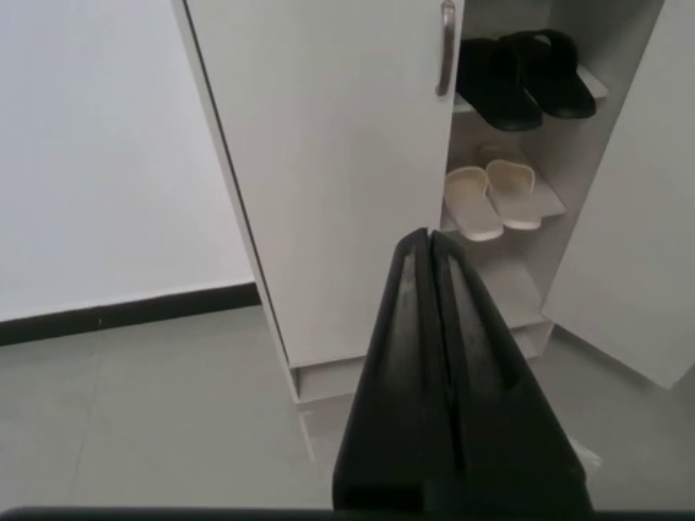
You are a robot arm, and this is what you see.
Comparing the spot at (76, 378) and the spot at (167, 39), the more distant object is the spot at (76, 378).
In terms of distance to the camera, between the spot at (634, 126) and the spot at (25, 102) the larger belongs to the spot at (25, 102).
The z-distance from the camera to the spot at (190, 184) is 33.7 in.
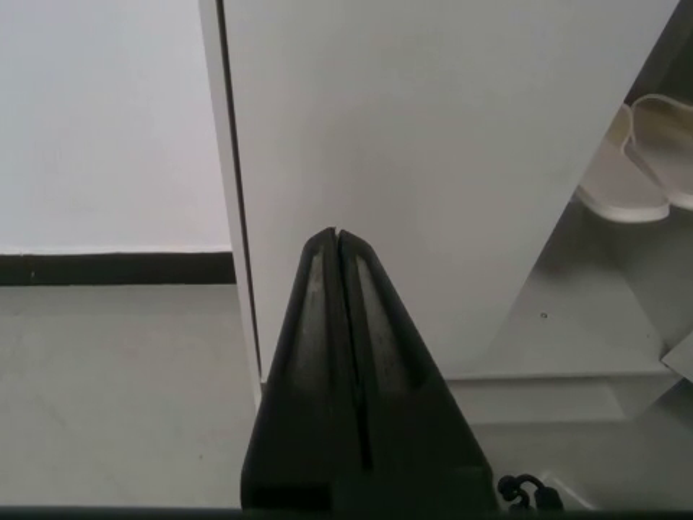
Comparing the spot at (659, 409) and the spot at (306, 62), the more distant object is the spot at (659, 409).
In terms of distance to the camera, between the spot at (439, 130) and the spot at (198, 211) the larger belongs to the spot at (198, 211).
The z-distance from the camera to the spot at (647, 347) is 23.9 in.
